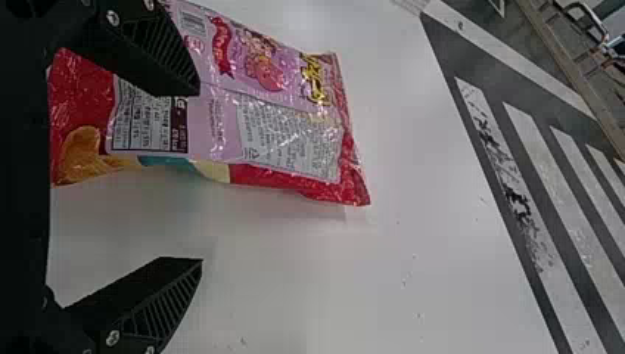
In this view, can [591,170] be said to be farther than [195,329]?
Yes

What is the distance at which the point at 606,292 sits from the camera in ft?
7.555

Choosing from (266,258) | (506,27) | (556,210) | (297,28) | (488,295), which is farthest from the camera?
(506,27)

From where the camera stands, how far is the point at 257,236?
248 mm

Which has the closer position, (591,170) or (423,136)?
(423,136)

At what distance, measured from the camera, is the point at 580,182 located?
319.2cm

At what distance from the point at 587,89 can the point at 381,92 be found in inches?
267.38

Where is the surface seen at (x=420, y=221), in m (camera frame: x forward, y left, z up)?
(0.356, -0.115, -0.052)

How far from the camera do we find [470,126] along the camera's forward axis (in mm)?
2425

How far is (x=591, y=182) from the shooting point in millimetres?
3416

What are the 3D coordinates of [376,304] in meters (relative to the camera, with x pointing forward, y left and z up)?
(0.273, -0.051, -0.110)

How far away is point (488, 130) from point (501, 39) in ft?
8.396

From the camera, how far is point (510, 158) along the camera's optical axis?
8.329 feet

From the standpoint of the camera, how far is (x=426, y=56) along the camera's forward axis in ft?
1.959

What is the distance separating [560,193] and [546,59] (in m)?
3.660

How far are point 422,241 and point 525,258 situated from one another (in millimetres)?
2021

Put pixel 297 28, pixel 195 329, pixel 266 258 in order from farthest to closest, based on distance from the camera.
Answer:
pixel 297 28, pixel 266 258, pixel 195 329

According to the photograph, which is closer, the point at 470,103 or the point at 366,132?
the point at 366,132

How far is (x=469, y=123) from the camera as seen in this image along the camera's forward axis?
2443mm

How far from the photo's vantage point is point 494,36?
4.151m

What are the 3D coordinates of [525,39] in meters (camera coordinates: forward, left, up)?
(5.185, -3.398, 2.233)

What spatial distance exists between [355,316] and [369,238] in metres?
0.075

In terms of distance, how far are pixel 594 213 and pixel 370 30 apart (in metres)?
3.556
